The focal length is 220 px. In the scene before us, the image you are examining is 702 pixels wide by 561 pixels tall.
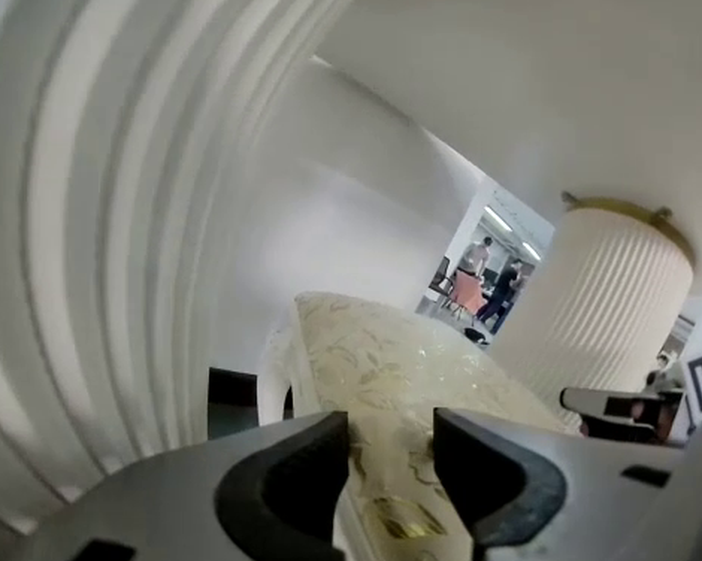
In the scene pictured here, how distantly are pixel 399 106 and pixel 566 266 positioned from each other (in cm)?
40.1

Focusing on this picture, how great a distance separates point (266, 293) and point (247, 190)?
0.623 feet

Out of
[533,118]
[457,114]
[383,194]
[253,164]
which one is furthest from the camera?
[383,194]

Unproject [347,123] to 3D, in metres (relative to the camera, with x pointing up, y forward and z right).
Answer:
(0.280, 0.361, -0.014)

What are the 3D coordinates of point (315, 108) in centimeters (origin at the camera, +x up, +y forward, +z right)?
(29.2, 33.7, -6.7)

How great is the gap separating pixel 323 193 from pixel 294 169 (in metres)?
0.06

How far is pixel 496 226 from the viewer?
4874 millimetres

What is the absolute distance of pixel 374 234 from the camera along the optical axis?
0.46 metres

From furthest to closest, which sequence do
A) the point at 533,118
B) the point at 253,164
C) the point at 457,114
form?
the point at 253,164 → the point at 457,114 → the point at 533,118

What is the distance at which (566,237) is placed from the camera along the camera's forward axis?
0.27 metres

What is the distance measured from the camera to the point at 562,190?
269 millimetres

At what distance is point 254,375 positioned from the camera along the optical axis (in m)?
0.49

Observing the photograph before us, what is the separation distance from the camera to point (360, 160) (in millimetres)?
394

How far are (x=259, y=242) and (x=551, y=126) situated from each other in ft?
1.52

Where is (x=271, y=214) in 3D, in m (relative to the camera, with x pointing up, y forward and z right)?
(0.116, 0.384, -0.140)

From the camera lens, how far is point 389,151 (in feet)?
1.31

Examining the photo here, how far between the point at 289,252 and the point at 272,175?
13.9 cm

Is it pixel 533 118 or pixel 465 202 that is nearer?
pixel 533 118

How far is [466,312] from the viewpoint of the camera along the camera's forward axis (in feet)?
12.67

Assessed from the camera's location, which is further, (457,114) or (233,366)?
(233,366)

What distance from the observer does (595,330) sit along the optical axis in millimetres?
194

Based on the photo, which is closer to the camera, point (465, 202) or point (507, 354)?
point (507, 354)

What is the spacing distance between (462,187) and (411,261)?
22.1cm
